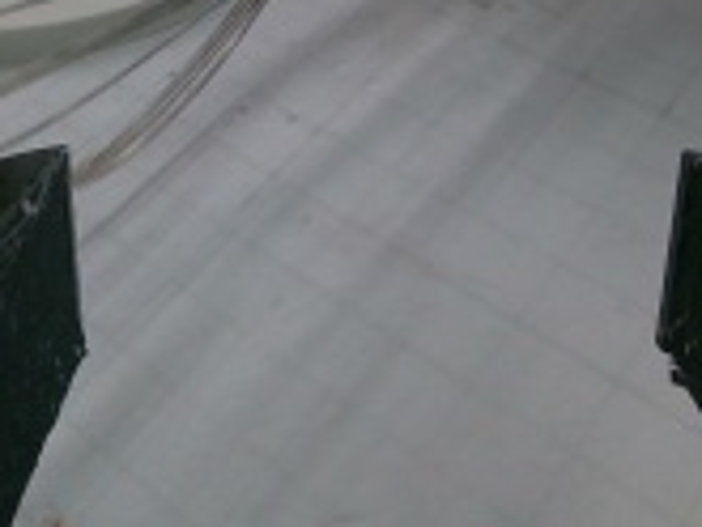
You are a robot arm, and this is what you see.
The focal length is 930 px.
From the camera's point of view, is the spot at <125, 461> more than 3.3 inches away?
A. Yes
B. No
A

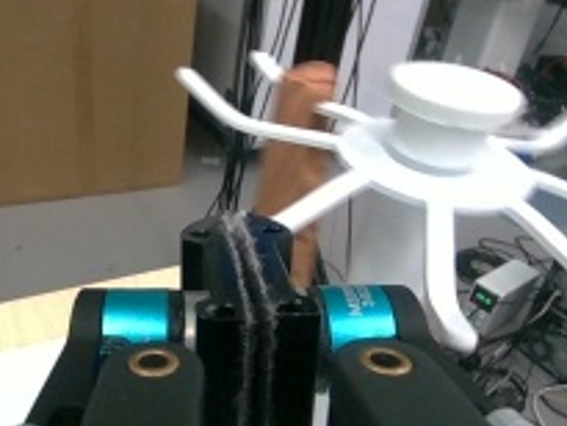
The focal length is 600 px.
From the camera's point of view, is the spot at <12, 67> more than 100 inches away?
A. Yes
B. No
B

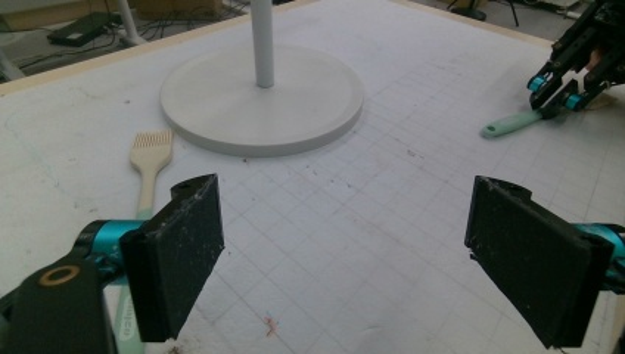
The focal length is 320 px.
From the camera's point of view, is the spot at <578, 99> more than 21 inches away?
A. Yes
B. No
B

